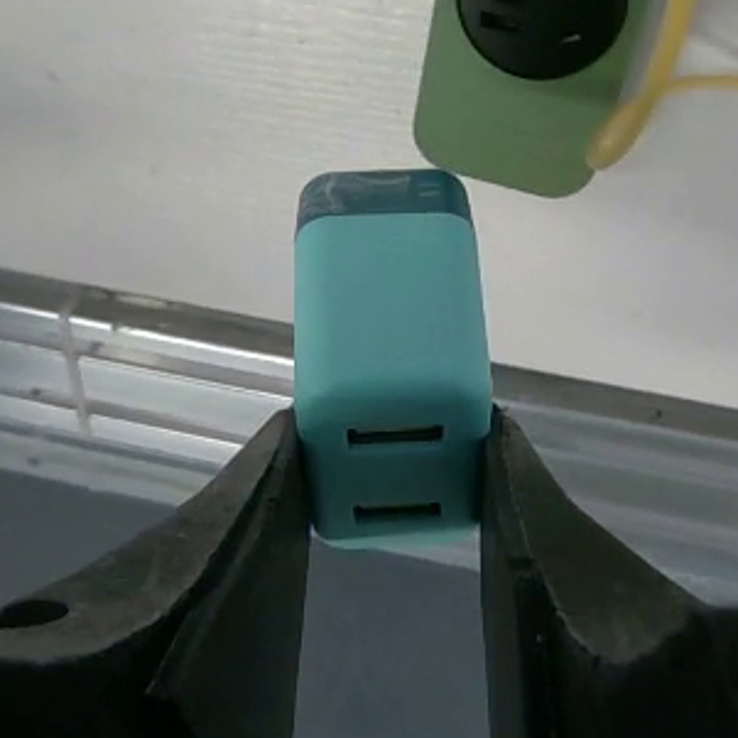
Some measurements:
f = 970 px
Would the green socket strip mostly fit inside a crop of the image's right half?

yes

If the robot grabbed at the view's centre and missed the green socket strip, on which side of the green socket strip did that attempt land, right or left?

left

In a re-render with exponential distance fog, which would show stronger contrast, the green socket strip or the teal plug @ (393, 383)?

the teal plug

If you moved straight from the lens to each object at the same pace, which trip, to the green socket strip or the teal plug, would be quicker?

the teal plug

